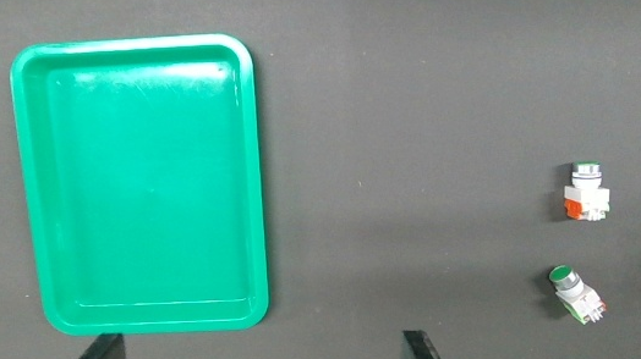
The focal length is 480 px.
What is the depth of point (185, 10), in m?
0.522
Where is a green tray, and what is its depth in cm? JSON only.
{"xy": [137, 131], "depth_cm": 54.3}
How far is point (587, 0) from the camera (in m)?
0.511
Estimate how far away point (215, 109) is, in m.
0.537
